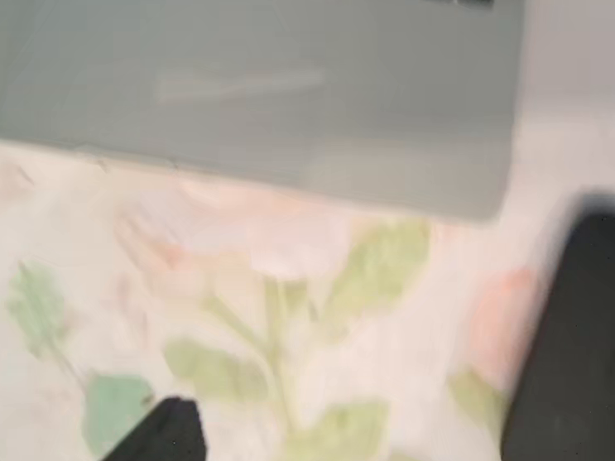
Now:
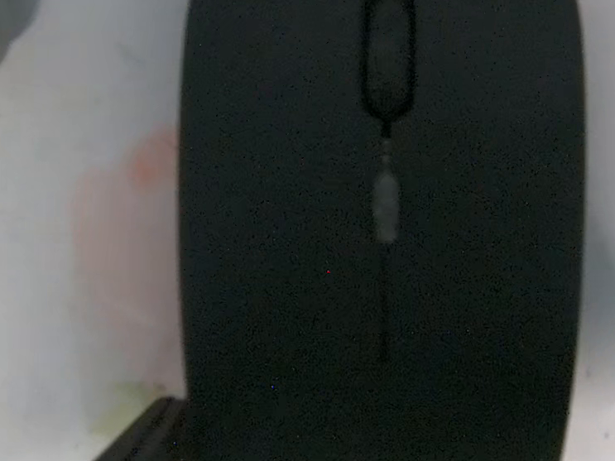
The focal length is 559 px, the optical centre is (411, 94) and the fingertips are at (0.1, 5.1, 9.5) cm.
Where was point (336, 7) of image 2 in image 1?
out of view
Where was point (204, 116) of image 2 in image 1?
[560, 273]
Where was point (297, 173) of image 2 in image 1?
[586, 307]
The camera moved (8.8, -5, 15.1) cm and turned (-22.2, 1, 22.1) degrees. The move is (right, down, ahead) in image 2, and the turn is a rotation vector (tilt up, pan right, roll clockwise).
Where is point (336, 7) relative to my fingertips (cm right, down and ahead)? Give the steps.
Same point in image 1: out of view, so can't triangulate
Depth ~ 8.1 cm
Right of the camera = (x - centre x) * depth / focal length = (336 - 411) * 8.1 / 559 = -1.1 cm
Down from the camera = (y - centre y) * depth / focal length = (7 - 94) * 8.1 / 559 = -1.3 cm
Offset = (right, down, depth) - fingertips = (-1.1, -1.3, 8.1) - (0.1, 5.1, 9.5) = (-1.2, -6.4, -1.4) cm
Would the fingertips close on that exact spot? no
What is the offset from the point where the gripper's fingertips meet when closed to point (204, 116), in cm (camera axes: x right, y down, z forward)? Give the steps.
Same point in image 1: (560, 273)
Lens distortion: small
Corrected for the turn = (560, 273) rotated by (22.2, -1, -22.1) degrees = (560, -9)
Disparity in x = 560 - 204 = 356 px
Pixels from centre = 560 - 411 = 149 px
Depth = (focal length * move right - pixels from centre * move ahead) / disparity = (559 * 8.8 - 149 * 15.1) / 356 = (4919.2 - 2249.9) / 356 = 2669.3 / 356 = 7.5 cm
Right of the camera = (x - centre x) * depth / focal length = (204 - 411) * 7.5 / 559 = -2.8 cm
Down from the camera = (y - centre y) * depth / focal length = (116 - 94) * 7.5 / 559 = 0.3 cm
Offset = (right, down, depth) - fingertips = (-2.8, 0.3, 7.5) - (0.1, 5.1, 9.5) = (-2.9, -4.8, -2.0) cm
Would the fingertips close on that exact spot? no
